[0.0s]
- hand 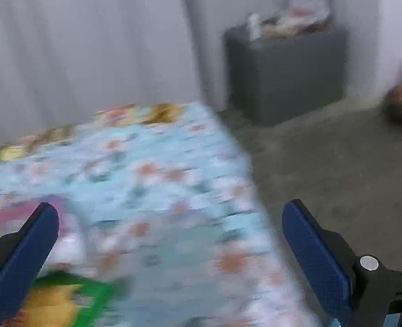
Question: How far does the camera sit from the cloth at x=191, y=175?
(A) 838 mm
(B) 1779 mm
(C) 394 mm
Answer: C

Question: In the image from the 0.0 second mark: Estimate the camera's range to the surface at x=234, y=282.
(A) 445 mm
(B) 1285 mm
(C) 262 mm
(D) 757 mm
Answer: C

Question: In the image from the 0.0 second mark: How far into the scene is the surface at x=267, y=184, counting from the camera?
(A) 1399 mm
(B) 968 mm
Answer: B

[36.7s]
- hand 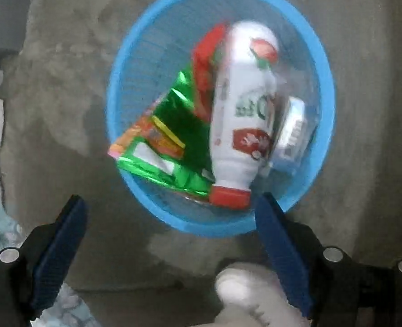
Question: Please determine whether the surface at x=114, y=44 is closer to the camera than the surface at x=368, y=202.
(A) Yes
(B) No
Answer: B

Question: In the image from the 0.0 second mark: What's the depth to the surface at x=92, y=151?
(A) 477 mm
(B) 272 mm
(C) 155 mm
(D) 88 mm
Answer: A

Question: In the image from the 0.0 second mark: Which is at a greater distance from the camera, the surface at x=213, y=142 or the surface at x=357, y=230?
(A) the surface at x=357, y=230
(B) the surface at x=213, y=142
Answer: A

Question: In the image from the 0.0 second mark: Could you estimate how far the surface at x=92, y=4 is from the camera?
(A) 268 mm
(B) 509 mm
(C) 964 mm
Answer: C

